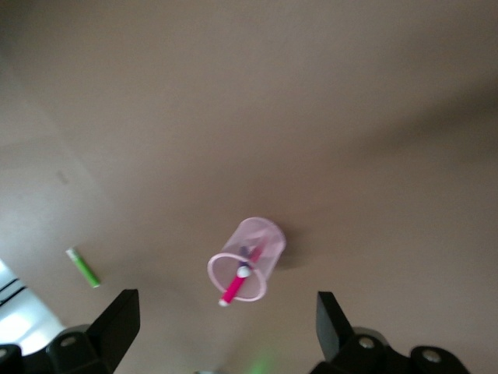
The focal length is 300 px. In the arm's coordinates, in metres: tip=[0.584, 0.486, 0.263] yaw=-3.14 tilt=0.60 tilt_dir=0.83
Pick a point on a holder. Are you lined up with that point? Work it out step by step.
Holder: pixel (265, 238)
Going straight down, the gripper lands at: (331, 133)
Gap right in the picture ≈ -0.074 m
Gap up in the picture ≈ -0.174 m
Picture right, in the arm's axes = (cos(yaw), sin(yaw)) = (cos(-3.14), sin(-3.14)) = (-1.000, -0.002)
Picture up, in the arm's axes = (-sin(yaw), cos(yaw)) = (0.002, -1.000)
Move = gap right × picture right + gap up × picture up = -0.074 × (-1.000, -0.002) + (-0.174) × (0.002, -1.000) = (0.074, 0.174) m
Goal = tip + move = (0.584, 0.486) + (0.074, 0.174) = (0.658, 0.660) m
Length of the move = √(0.074² + 0.174²) = 0.189 m
Lined up (within 0.02 m)? 0.189 ≥ 0.02, so no
